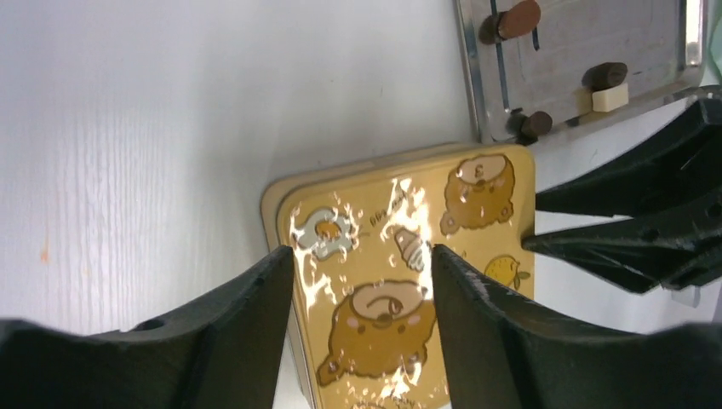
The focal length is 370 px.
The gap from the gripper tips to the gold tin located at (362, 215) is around 6.6 cm.
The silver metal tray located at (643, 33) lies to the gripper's right.
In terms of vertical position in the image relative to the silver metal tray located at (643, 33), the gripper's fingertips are further down.
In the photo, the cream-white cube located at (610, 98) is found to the right of the gripper.
